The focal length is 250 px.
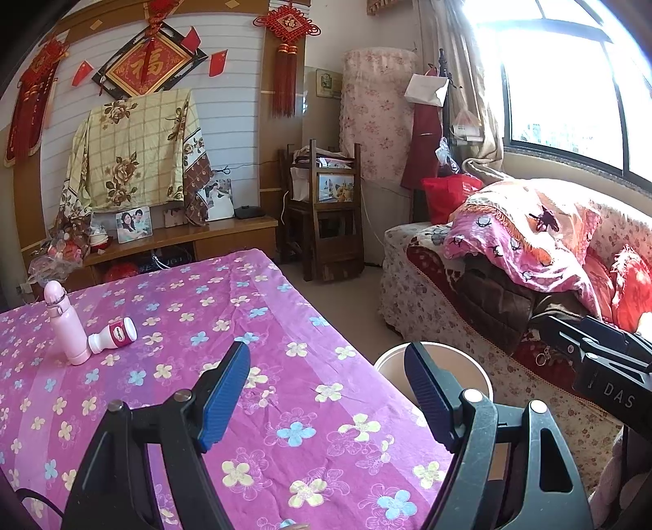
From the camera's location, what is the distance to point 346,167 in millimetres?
1554

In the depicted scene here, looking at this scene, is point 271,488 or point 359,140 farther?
point 359,140

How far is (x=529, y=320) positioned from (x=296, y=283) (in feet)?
4.50

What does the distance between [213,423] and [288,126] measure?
201.4 centimetres

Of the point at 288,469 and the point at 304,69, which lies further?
the point at 304,69

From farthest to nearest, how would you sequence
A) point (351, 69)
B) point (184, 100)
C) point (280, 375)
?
point (351, 69)
point (184, 100)
point (280, 375)

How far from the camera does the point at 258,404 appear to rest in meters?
0.30

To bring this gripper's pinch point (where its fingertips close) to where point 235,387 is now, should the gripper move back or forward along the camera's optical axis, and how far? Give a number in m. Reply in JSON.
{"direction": "back", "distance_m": 0.037}

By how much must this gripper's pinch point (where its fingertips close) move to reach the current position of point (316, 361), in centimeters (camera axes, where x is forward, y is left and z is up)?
(25.8, 1.5, -9.6)

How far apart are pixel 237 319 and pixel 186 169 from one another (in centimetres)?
123.0

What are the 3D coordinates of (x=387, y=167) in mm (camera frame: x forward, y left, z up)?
(1628, -446, 806)

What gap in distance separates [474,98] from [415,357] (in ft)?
6.02

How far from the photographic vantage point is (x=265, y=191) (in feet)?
5.82

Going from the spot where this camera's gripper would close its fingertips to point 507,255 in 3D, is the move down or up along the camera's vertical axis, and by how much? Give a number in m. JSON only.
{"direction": "up", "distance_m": 0.111}

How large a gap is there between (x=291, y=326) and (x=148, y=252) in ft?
4.28

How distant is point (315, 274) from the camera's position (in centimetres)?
165.8

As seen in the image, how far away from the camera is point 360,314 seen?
133.0cm

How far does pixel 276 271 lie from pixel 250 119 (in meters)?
1.44

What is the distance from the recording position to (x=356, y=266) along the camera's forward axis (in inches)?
68.11

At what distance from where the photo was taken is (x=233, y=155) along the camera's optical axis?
5.057ft

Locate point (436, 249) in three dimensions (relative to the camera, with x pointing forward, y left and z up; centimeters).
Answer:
(81.0, -38.6, 10.6)

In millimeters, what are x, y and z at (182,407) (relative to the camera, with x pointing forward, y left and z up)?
(67, 48, -43)

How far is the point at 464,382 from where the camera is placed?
1.604 feet

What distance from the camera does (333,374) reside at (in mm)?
361

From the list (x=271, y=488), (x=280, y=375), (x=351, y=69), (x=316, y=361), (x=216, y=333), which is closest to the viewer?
(x=271, y=488)

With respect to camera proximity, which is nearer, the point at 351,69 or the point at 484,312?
the point at 484,312

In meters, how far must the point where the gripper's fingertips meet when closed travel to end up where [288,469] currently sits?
0.20
